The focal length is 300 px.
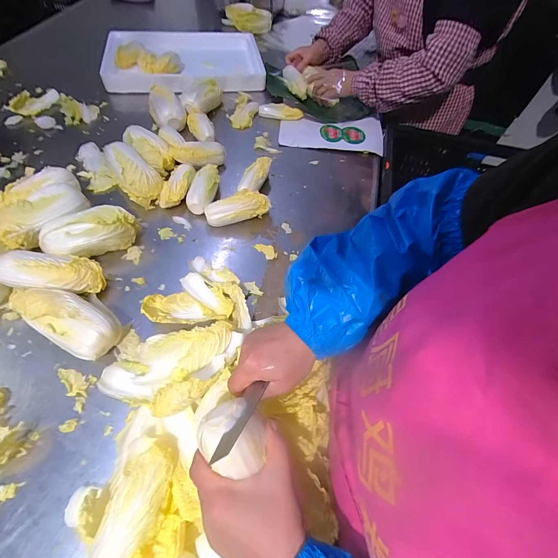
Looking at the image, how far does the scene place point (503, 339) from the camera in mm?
146

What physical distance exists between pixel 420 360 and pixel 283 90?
0.915m

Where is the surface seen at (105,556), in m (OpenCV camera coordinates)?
(-0.179, 0.285, 0.304)

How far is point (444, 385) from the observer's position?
0.553ft

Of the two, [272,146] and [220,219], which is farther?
[272,146]

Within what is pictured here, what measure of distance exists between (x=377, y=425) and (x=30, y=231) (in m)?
0.612

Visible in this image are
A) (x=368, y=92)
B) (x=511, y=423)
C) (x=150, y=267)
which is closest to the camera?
(x=511, y=423)

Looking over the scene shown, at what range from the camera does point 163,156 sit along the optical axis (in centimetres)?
62.8

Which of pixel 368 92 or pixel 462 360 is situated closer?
pixel 462 360

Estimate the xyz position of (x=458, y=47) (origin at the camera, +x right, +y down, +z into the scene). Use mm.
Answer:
(368, -475, 608)

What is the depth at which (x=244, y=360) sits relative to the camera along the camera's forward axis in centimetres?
31.7

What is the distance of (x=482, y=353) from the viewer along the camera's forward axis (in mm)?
152

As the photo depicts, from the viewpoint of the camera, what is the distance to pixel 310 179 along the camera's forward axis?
2.343 ft

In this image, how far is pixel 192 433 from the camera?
38.2cm

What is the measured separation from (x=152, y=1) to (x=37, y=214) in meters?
1.052

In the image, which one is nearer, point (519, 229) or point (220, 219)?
point (519, 229)

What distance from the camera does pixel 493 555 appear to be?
13.3cm

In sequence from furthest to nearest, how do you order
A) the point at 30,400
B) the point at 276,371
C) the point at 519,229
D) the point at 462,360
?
the point at 30,400 > the point at 276,371 > the point at 519,229 > the point at 462,360

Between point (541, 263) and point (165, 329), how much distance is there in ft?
1.581

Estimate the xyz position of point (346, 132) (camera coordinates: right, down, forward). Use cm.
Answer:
(18.3, -39.9, 80.6)

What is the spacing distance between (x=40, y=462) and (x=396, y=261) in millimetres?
519

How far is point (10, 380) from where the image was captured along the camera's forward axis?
43.8 centimetres

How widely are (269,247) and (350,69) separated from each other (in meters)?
0.561
